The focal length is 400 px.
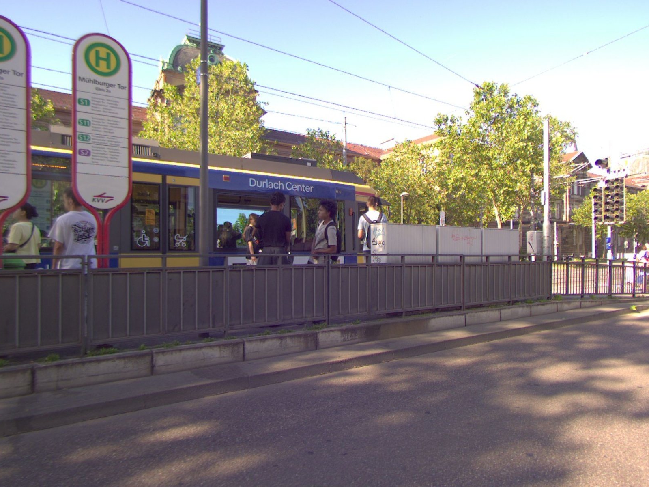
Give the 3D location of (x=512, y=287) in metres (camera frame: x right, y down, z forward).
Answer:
(3.72, 0.84, 7.89)

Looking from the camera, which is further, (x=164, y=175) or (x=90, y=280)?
(x=164, y=175)

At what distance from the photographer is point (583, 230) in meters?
76.3

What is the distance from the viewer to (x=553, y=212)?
73.2m

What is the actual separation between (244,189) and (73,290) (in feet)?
16.9

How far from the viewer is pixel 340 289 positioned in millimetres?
5612

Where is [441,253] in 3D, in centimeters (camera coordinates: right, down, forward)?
(199, 17, 680)

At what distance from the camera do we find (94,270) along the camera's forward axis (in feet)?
12.9

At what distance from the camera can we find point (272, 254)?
5297 millimetres

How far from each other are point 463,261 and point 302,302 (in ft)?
10.7

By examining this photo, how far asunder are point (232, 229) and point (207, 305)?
4.20 metres

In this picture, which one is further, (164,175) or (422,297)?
(164,175)

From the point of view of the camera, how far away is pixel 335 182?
10110mm

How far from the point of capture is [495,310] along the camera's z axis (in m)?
7.31

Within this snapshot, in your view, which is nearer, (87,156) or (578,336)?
(87,156)

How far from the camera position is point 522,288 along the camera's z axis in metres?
8.02

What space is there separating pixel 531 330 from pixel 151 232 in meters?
7.16

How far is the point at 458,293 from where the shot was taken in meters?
7.01

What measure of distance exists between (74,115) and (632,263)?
15364 mm

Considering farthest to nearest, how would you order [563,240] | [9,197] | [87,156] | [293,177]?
[563,240] → [293,177] → [87,156] → [9,197]

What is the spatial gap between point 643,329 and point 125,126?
8846 mm

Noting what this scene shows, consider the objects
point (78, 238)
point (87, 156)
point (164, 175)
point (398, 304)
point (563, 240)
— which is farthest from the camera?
point (563, 240)

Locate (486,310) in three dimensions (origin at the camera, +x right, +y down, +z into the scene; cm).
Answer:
(291, 116, 718)
